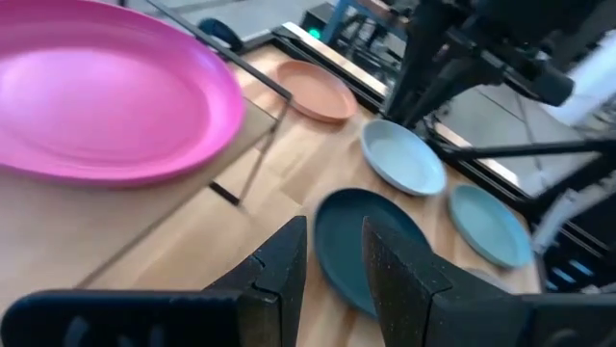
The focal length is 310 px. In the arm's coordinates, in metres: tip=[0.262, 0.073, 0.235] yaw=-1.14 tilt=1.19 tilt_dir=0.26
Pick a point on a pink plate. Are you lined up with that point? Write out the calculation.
Pink plate: at (122, 106)
Where the gripper would land if lowered vertically: (254, 332)
Gap right in the image: about -0.127 m
Gap up in the image: about 0.142 m
Image right, in the arm's axes = (cos(yaw), sin(yaw)) = (cos(-1.14), sin(-1.14)) = (0.418, -0.909)
Image up, in the arm's axes = (-sin(yaw), cos(yaw)) = (0.909, 0.418)
Move = gap right * image right + gap up * image up = -0.127 * (0.418, -0.909) + 0.142 * (0.909, 0.418) = (0.076, 0.175) m
New position = tip + move = (0.262, 0.073) + (0.076, 0.175) = (0.338, 0.248) m
Distance to move = sqrt(0.076^2 + 0.175^2) = 0.191 m
Lined up (within 0.02 m)? 0.191 >= 0.02, so no
